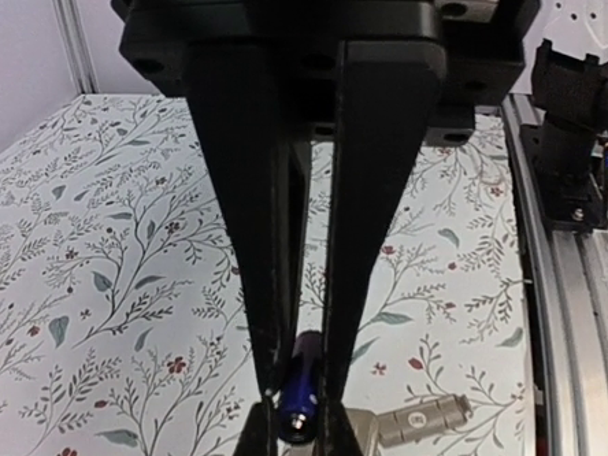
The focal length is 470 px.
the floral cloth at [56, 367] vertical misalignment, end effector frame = down by 17.3 cm
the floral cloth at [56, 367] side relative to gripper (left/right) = left
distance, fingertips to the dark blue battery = 0.7 cm
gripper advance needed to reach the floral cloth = 15.5 cm
